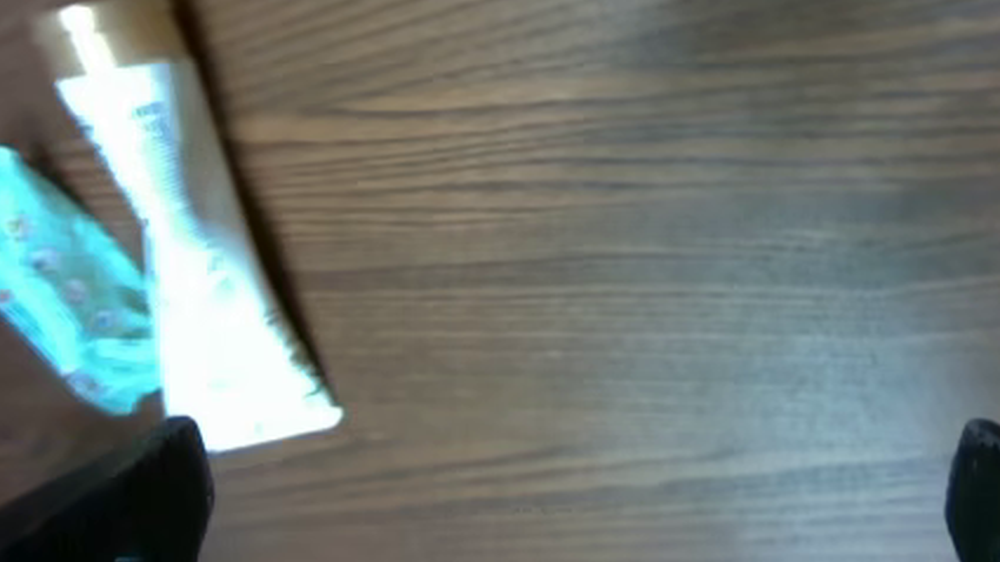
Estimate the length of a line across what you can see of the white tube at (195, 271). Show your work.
Real size ~ 20.5 cm
Opposite edges: (81, 5), (267, 439)
Apparent size = sqrt((267 - 81)**2 + (439 - 5)**2) = 472 px
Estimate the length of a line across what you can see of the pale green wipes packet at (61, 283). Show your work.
Real size ~ 5.8 cm
Opposite edges: (19, 331), (105, 234)
Apparent size = sqrt((105 - 19)**2 + (331 - 234)**2) = 130 px
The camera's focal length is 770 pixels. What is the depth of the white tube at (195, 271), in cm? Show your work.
Depth = focal length * real size / apparent size = 770 * 20.5 / 472 = 33.4 cm
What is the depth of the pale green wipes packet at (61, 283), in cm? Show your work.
Depth = focal length * real size / apparent size = 770 * 5.8 / 130 = 34.4 cm
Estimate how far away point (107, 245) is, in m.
0.366
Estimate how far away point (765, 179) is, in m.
0.268
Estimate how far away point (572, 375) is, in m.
0.321
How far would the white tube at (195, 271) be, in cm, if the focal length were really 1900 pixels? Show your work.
Depth = focal length * real size / apparent size = 1900 * 20.5 / 472 = 82.5 cm
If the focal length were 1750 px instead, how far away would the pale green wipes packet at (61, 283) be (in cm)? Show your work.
Depth = focal length * real size / apparent size = 1750 * 5.8 / 130 = 78.1 cm
